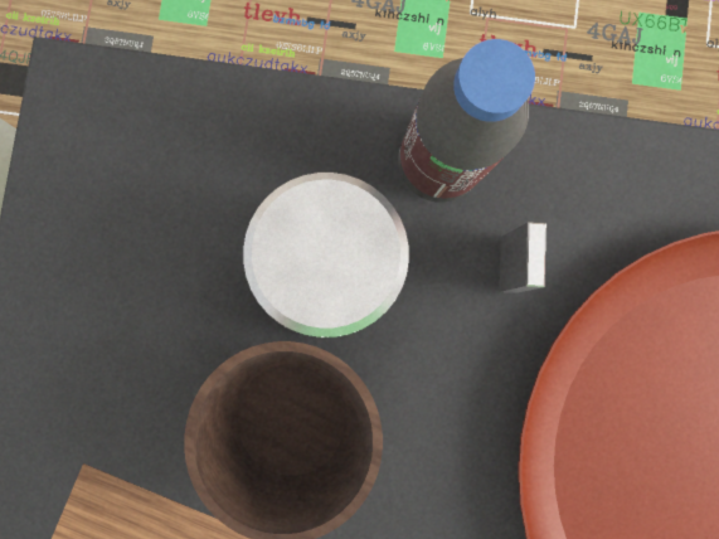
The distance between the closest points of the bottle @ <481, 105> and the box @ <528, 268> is 3.2 centimeters.
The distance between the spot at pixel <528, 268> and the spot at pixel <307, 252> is 11.9 centimeters.
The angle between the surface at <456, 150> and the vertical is 20°.
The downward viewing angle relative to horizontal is 85°.
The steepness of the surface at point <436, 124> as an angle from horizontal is 69°.
